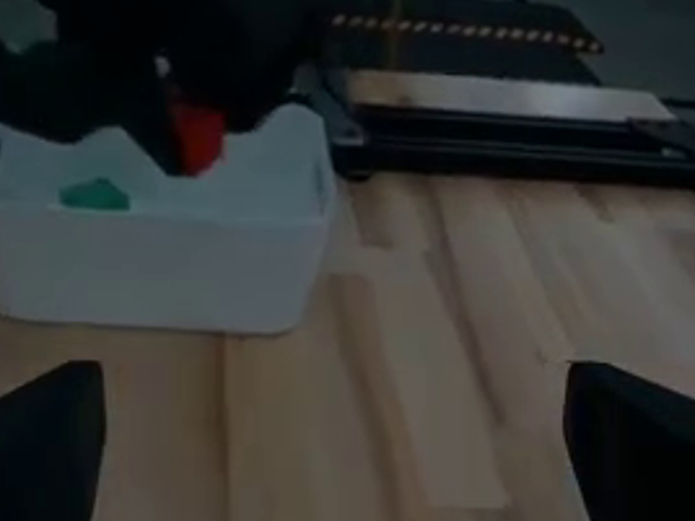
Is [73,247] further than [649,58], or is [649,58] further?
[649,58]

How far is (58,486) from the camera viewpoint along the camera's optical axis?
0.285 feet

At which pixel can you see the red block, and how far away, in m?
(198, 138), 0.446 m

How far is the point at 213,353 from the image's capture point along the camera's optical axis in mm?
457

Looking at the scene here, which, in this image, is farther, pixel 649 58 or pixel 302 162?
pixel 649 58

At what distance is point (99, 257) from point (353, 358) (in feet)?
0.491

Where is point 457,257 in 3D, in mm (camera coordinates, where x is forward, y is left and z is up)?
(569, -71, 2)

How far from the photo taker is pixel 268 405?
1.417ft

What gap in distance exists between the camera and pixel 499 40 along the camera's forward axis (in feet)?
10.123

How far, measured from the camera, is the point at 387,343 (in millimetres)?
487

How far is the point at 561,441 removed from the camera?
0.448 metres

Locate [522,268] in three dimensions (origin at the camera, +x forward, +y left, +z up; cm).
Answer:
(57.0, -11.3, -0.5)

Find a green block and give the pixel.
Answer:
(94, 193)

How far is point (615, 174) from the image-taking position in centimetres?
67.9

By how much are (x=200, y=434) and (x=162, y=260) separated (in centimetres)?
9.1

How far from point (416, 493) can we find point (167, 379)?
13.8 centimetres

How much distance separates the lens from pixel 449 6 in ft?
10.789

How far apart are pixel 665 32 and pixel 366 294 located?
338.3 cm

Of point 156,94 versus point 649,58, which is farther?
point 649,58
